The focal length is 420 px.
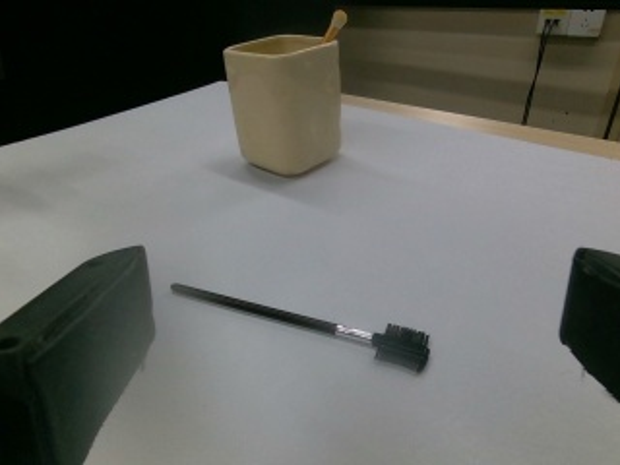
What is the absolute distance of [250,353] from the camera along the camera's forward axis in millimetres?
224

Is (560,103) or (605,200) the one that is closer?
(605,200)

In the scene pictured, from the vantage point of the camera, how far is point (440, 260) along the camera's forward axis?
27.6cm

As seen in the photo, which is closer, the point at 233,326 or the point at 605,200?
the point at 233,326

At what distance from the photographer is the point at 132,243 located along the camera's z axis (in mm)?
322

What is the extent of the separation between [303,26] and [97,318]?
1.177m

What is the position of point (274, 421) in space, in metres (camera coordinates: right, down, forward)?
(-0.016, 0.086, 0.190)

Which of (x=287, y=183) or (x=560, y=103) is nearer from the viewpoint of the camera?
(x=287, y=183)

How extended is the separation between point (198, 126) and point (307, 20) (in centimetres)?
71.9

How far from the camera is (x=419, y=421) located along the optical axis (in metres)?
0.184

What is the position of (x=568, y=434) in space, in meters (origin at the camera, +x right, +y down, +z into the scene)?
(0.108, 0.085, 0.173)

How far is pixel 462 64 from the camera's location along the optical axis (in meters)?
1.430

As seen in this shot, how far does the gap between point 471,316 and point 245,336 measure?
12.7cm

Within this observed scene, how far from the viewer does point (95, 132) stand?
1.802 feet

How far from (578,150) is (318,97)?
0.288 meters

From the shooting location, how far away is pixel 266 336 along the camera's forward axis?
23.3 centimetres

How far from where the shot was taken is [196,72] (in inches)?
36.04
